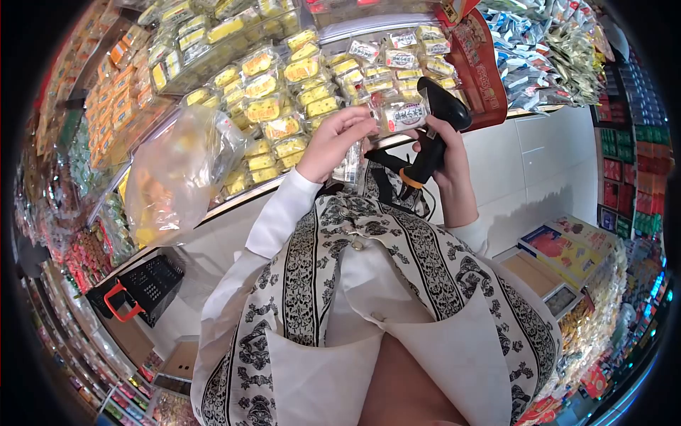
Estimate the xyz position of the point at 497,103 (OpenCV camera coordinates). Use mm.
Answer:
(299, -235, 308)

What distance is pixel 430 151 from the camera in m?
0.28

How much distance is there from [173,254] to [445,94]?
215.8 centimetres

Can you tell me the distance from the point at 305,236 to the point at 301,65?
0.27 metres

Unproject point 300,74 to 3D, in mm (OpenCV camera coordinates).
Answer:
(-76, -243, 294)

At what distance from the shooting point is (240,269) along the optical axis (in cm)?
28.3

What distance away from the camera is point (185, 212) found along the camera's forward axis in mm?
244

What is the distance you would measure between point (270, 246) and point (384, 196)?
0.20m

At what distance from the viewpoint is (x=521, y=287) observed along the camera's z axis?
18.6cm

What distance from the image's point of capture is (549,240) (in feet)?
3.77

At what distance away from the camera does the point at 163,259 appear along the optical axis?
1.45 metres

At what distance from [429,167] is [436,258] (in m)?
0.15

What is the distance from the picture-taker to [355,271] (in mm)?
204

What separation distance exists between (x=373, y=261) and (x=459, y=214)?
0.583 ft

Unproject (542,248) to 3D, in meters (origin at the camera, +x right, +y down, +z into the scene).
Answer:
(1.477, 0.201, 1.132)

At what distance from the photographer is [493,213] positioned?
1410mm

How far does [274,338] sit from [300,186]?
0.19 metres

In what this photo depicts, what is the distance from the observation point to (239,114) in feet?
1.12
